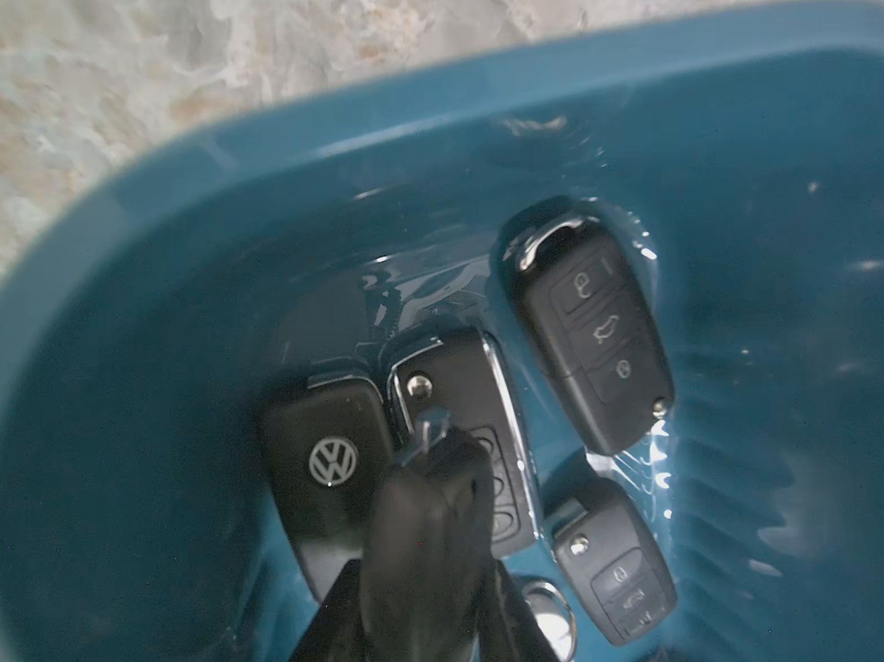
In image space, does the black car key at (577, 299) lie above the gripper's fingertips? yes
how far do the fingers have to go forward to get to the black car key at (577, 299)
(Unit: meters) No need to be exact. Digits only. 0.04
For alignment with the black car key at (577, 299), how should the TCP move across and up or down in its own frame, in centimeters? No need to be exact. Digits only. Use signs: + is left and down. (-4, -5)
